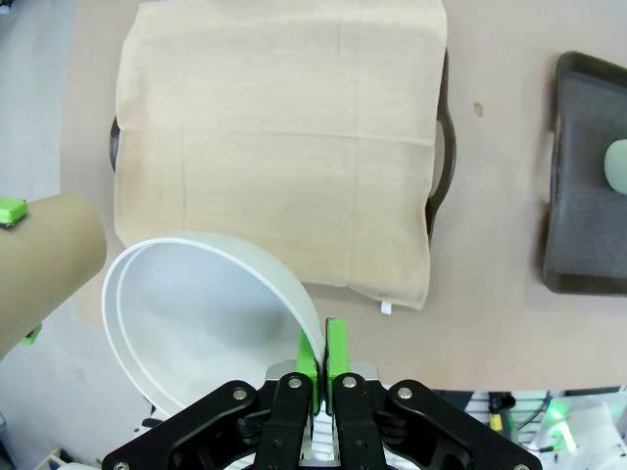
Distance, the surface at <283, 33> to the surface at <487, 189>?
Roughly 29.4cm.
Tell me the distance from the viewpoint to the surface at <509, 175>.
Roughly 36.1cm from the viewpoint.
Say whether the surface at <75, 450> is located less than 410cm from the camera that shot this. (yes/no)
yes
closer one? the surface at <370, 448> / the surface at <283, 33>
Looks like the surface at <370, 448>.
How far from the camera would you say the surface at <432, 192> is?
38.1cm, roughly.
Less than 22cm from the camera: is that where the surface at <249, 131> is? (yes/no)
no
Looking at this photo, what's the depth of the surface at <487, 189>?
It's roughly 37.0cm from the lens.
